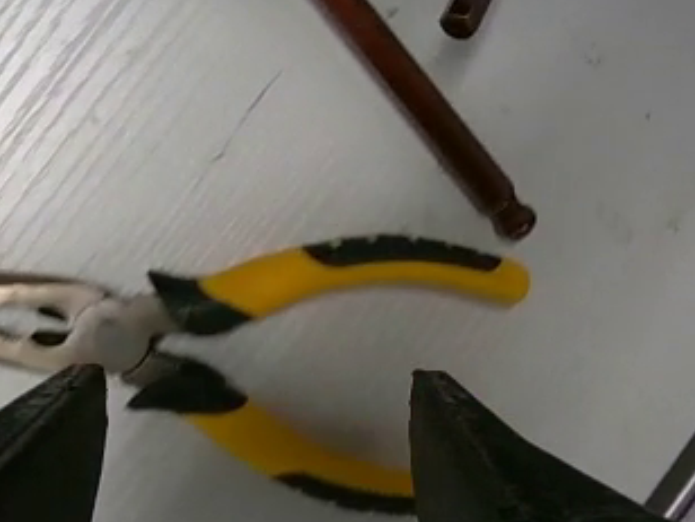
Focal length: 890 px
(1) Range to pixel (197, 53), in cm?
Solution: around 22.3 centimetres
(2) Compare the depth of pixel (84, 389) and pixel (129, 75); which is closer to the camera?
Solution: pixel (84, 389)
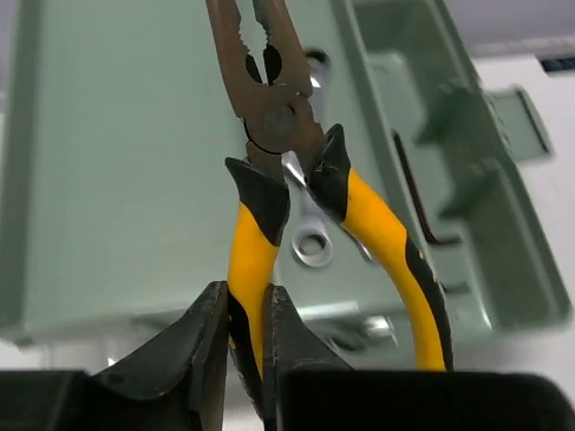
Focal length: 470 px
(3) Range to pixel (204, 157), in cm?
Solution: around 34.1 centimetres
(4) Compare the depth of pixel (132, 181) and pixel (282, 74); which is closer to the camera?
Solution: pixel (282, 74)
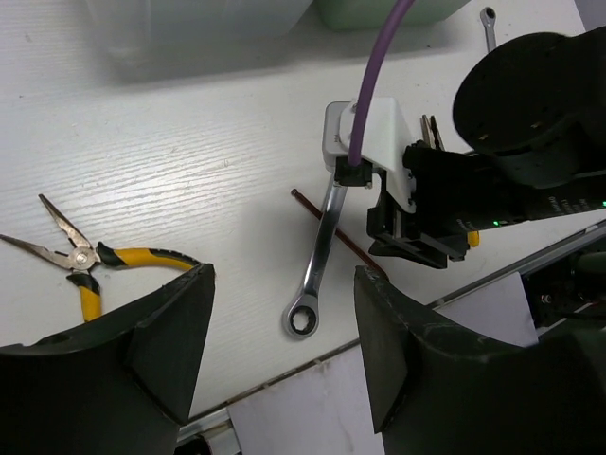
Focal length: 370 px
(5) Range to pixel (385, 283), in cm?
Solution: around 12.0 centimetres
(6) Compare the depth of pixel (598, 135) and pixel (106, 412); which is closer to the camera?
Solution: pixel (106, 412)
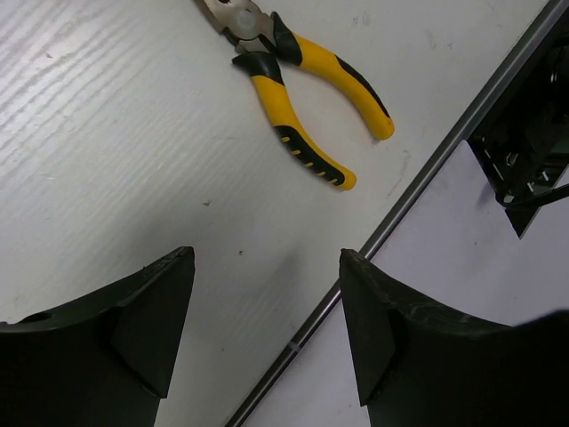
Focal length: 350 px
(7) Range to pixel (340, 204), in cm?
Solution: around 22.2 centimetres
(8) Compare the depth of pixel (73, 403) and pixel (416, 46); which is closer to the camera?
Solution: pixel (73, 403)
